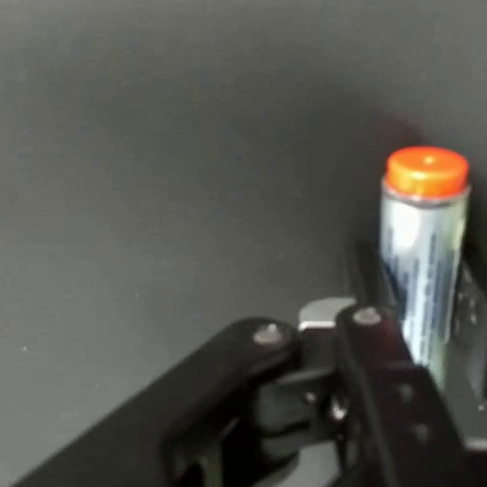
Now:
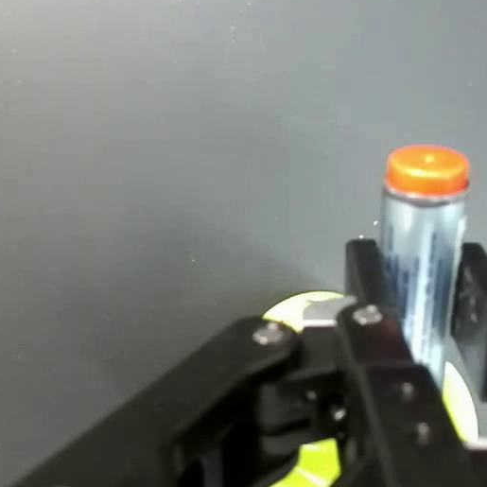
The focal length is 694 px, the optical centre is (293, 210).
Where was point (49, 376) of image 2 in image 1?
hidden
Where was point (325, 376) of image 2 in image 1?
on the gripper
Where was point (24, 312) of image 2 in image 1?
[146, 344]
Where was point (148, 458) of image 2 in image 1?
on the gripper
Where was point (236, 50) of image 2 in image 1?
out of view
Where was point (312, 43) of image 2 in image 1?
out of view
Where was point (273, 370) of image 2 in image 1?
on the gripper
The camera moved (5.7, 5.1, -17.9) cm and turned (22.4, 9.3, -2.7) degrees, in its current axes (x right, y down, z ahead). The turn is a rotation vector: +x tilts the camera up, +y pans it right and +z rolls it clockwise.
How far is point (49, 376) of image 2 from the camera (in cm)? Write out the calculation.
In image 1: hidden, so can't triangulate
Depth ≈ 33.1 cm
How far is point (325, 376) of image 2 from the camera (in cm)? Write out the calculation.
In image 1: it moves with the camera, so can't triangulate
Depth ≈ 11.9 cm
